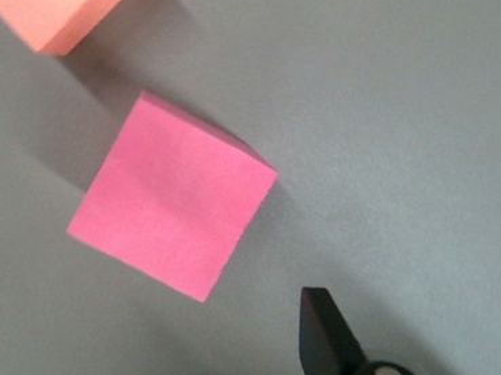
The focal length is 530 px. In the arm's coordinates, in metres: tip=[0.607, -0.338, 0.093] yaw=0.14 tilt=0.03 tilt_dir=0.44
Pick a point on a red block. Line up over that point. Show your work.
Red block: at (174, 213)
Going straight down, the gripper lands at: (148, 270)
Error right in the image ≈ 0.011 m
Error up in the image ≈ 0.022 m
Image right, in the arm's axes = (cos(yaw), sin(yaw)) = (cos(0.14), sin(0.14)) = (0.990, 0.140)
Image up, in the arm's axes = (-sin(yaw), cos(yaw)) = (-0.140, 0.990)
Move = error right * image right + error up * image up = 0.011 * (0.990, 0.140) + 0.022 * (-0.140, 0.990) = (0.008, 0.023) m
Goal = tip + move = (0.607, -0.338) + (0.008, 0.023) = (0.615, -0.315) m
Length of the move = sqrt(0.008^2 + 0.023^2) = 0.024 m
Lined up already (within 0.02 m)? 0.024 >= 0.02, so no
